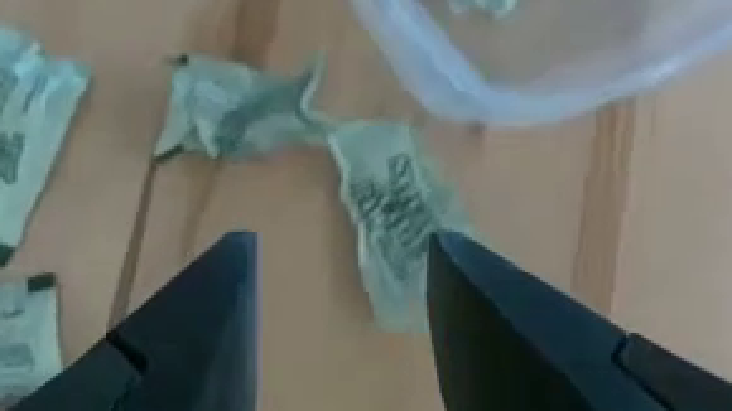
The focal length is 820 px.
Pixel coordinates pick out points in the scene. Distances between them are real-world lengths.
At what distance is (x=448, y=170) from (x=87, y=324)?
10.3cm

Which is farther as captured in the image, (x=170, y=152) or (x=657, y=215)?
(x=657, y=215)

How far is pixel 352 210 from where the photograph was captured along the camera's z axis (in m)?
0.22

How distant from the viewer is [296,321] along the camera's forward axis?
0.699ft

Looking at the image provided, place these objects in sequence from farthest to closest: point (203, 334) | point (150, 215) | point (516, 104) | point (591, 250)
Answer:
point (591, 250)
point (150, 215)
point (516, 104)
point (203, 334)

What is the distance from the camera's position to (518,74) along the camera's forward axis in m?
0.24

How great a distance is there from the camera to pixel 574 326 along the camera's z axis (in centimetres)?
8.2

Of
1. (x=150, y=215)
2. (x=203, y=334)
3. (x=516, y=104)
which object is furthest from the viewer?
(x=150, y=215)

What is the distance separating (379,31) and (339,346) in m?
0.08

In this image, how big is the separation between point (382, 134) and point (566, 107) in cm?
5.0

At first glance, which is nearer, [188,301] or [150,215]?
[188,301]

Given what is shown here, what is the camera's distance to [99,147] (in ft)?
0.67

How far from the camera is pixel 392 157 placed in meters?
0.22

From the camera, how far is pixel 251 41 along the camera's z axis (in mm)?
219

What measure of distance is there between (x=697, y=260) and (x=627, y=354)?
0.597 feet

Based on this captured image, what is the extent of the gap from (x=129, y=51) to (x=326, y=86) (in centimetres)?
5.4

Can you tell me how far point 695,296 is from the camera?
24.3cm

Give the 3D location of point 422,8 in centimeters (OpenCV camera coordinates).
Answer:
(1.6, -5.6, 23.1)

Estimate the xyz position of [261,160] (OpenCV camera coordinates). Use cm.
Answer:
(-2.8, -1.2, 21.6)

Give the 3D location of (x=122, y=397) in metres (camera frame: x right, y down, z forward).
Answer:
(-0.019, 0.015, 0.063)

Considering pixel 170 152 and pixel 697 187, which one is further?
pixel 697 187

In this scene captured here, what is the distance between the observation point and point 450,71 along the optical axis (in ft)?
0.60
